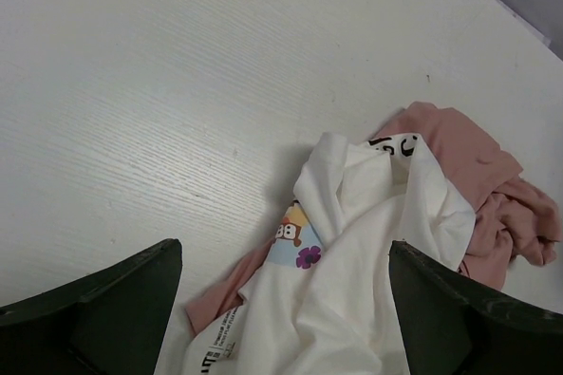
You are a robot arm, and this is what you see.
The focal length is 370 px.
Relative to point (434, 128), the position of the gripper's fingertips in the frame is lower.
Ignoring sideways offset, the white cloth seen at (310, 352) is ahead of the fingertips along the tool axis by 6 millimeters.
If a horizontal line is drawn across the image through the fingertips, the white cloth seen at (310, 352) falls below it.
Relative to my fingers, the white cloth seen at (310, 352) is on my right.
